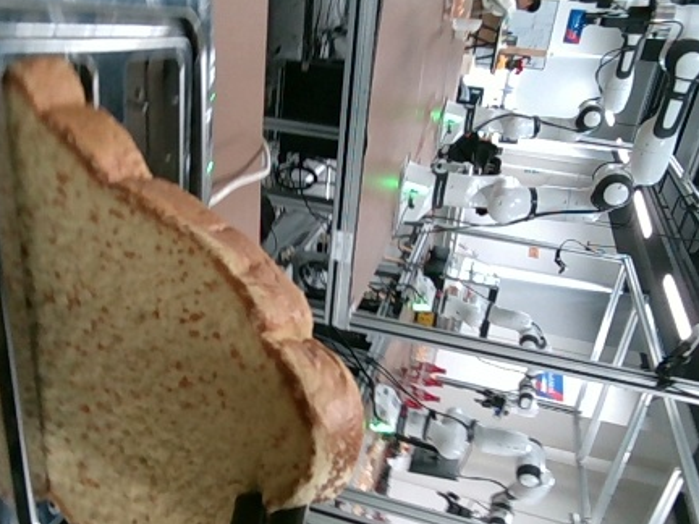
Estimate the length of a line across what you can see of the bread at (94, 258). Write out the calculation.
Real span: about 10.9 cm
Endpoints: (6, 111), (236, 494)
Apparent span = sqrt((236 - 6)^2 + (494 - 111)^2) = 447 px
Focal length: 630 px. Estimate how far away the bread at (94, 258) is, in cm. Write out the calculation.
Distance from the camera = focal length * real span / apparent span = 630 * 10.9 / 447 = 15.4 cm
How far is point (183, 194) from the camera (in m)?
0.16
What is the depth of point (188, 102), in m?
0.23
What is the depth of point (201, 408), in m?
0.16
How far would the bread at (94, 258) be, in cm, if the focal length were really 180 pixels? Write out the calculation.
Distance from the camera = focal length * real span / apparent span = 180 * 10.9 / 447 = 4.4 cm
